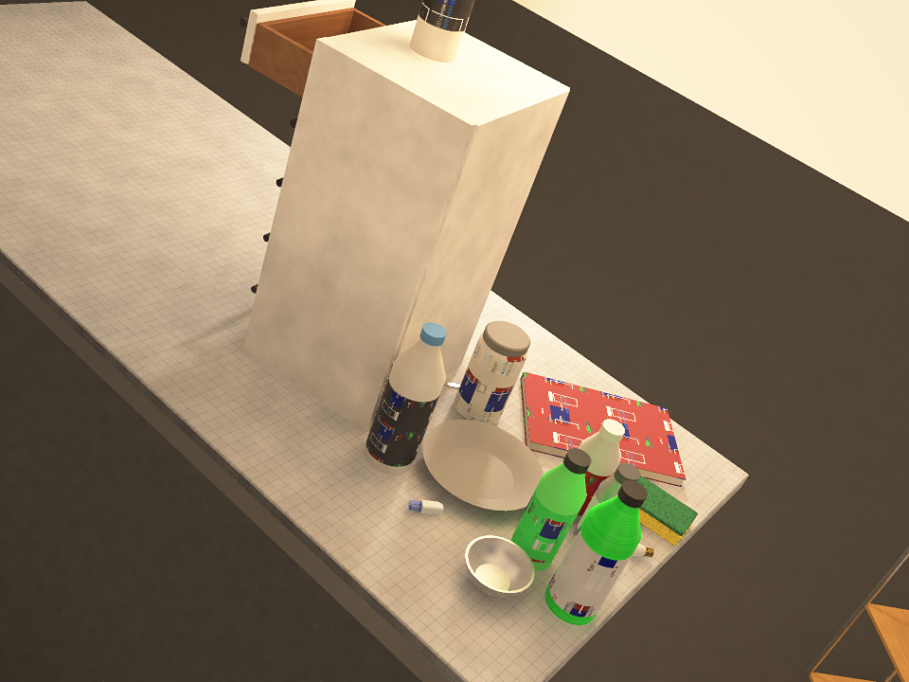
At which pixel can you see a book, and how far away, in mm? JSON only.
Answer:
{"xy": [582, 416], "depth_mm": 1506}

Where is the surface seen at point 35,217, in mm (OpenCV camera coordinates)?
(-629, -186, 1509)

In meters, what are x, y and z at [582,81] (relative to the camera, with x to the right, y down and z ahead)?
(0.699, -1.412, 5.477)

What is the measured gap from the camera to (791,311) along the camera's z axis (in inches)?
156.96

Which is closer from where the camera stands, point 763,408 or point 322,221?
point 322,221

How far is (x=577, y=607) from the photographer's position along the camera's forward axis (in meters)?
1.17

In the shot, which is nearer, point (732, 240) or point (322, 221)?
point (322, 221)

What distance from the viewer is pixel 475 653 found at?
1112 millimetres

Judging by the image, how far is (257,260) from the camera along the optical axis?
1.60 metres

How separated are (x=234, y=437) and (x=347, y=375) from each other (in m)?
0.17

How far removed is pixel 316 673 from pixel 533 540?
14.62 inches

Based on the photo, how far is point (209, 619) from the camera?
1.01m

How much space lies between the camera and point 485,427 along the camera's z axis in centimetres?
140.5

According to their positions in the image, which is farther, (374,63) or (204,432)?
(204,432)

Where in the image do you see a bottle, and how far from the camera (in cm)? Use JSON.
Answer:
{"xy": [407, 403], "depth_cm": 123.1}

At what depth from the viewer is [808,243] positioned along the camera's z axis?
15.118 feet

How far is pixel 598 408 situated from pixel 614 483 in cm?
29.6

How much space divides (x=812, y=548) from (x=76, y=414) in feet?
7.54

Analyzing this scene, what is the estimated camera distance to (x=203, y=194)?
170.9 cm
